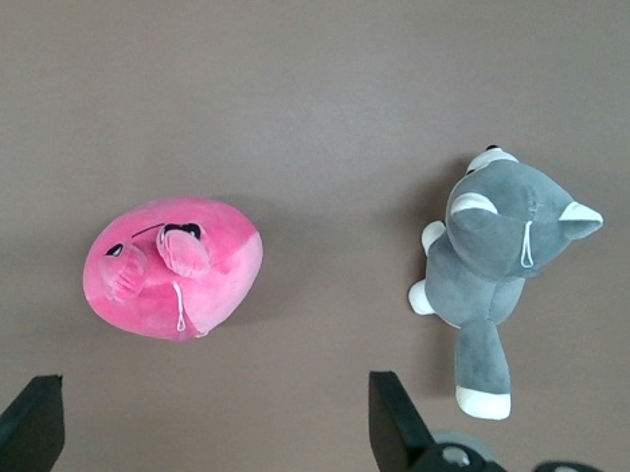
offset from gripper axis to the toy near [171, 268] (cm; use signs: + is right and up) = [-6, -4]
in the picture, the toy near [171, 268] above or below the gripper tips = above
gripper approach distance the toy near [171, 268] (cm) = 29
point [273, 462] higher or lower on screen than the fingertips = lower
